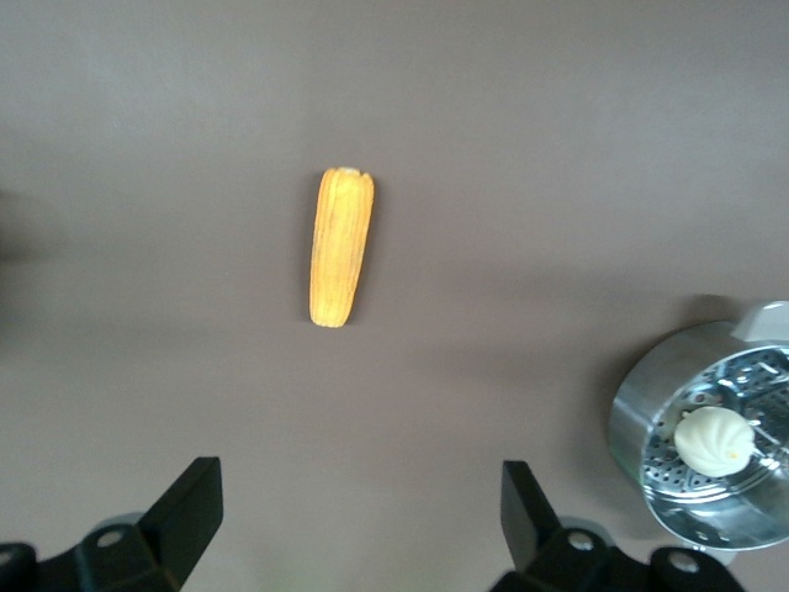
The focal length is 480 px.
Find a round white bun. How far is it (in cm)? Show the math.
Location: (714, 442)
Edges: (713, 406), (713, 477)
Apparent span = 477 - 406 = 71 px
Actual span ≈ 8.1 cm
Depth = focal length × actual span / apparent span = 480 × 8.1 / 71 = 54.8 cm
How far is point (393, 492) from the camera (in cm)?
57.0
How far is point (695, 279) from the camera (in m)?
0.51
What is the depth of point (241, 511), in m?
0.57
